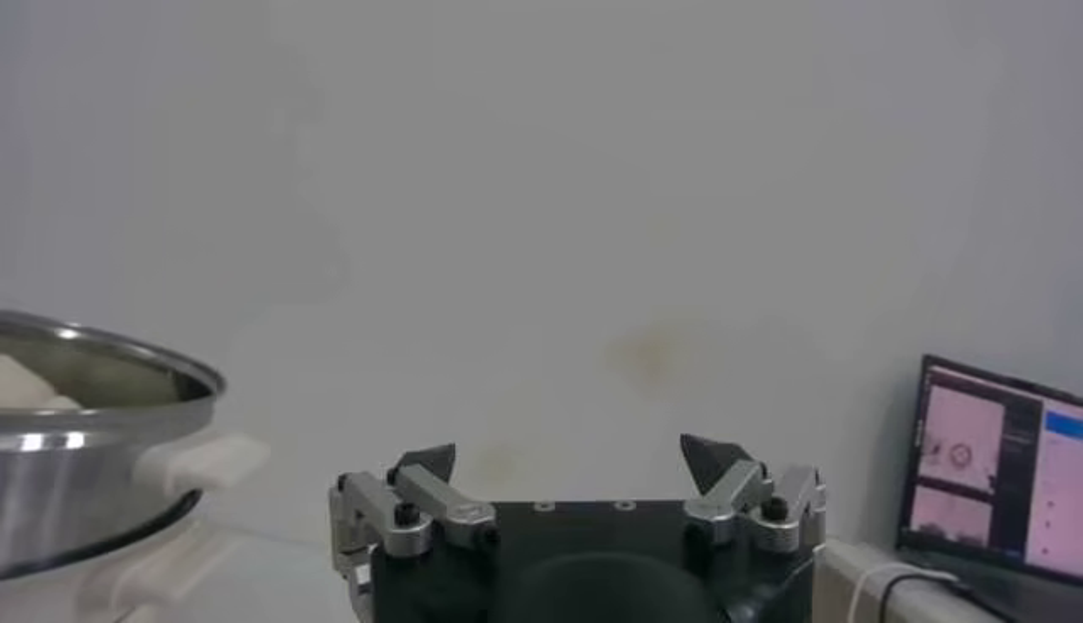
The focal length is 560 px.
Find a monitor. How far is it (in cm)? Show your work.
Position in the image: (997, 466)
Edge pixels: (989, 560), (1015, 379)
Size in pixels = √((1015 - 989)² + (560 - 379)²) = 183 px
Actual size ≈ 23.2 cm
Depth = focal length · actual size / size in pixels = 560 · 23.2 / 183 = 71.0 cm
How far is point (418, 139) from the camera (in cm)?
68.6
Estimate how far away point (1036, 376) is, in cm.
77.3
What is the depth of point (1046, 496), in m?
0.71
